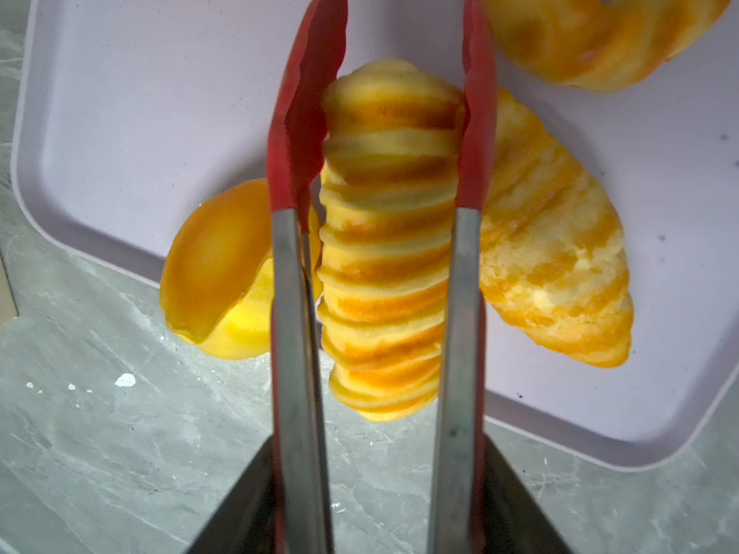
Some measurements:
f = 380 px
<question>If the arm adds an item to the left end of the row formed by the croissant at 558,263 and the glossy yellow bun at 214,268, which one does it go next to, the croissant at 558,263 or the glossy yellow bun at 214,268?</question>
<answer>The glossy yellow bun</answer>
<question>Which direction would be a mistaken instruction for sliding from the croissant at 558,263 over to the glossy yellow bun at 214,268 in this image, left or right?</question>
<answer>Right</answer>
